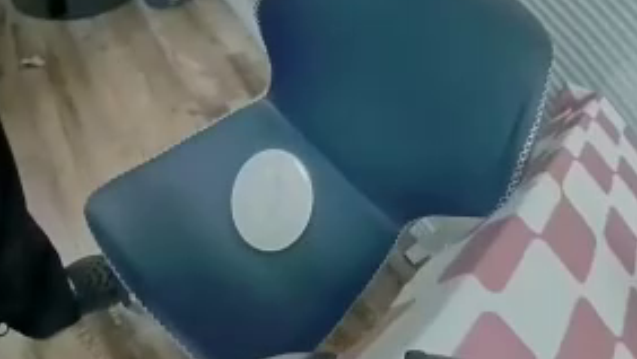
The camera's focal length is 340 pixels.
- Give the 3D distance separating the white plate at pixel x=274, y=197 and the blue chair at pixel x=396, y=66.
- 28.0 centimetres
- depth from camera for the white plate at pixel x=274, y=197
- 54.4 centimetres
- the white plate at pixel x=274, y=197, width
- 13.2 centimetres
